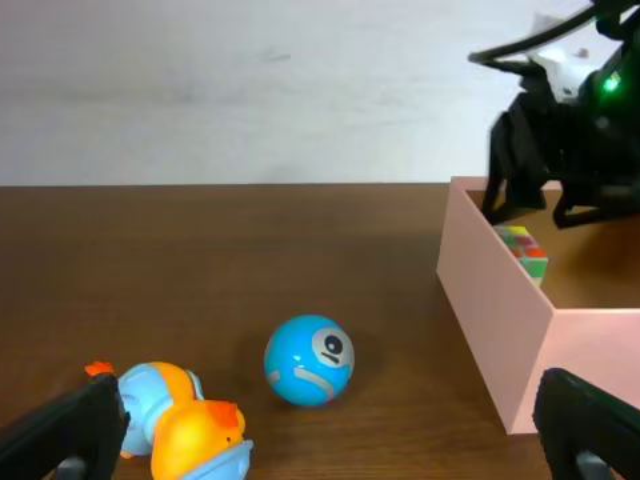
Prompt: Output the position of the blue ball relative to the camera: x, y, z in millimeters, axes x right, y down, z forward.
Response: (-15, 66, 261)

